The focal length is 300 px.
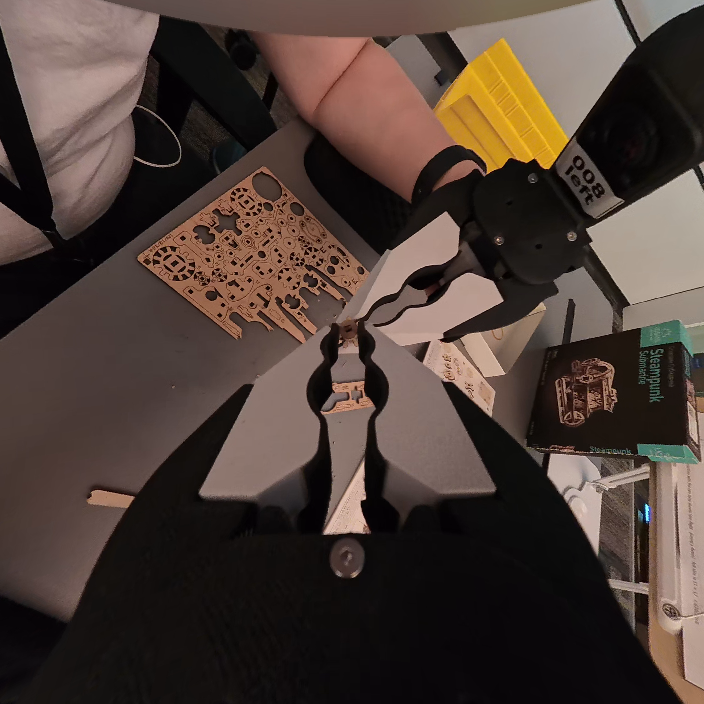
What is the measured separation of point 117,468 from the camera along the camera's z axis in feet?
0.67

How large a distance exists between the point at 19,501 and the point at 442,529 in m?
0.26

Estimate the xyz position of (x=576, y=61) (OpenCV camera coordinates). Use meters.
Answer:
(1.430, -1.853, 1.881)

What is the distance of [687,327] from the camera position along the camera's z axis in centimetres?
248.6

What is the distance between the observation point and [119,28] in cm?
19.3

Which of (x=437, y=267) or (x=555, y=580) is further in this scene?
(x=437, y=267)

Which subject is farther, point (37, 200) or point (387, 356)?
point (37, 200)

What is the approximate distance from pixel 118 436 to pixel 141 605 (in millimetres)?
213

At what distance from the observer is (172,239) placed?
0.25 metres

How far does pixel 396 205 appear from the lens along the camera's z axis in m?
0.38

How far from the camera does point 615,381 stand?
0.41 metres

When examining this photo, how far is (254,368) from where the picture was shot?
0.876 ft

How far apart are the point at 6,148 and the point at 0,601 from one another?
272 millimetres

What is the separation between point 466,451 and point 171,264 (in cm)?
26.6

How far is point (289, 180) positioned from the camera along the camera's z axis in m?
0.33

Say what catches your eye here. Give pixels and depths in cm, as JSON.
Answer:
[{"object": "gear", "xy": [347, 330], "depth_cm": 16.0}, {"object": "punched-out wooden part sheet", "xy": [250, 255], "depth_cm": 28.3}]

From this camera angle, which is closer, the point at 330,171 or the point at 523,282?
the point at 523,282

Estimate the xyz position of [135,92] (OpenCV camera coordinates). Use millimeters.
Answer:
(-189, -226, 257)
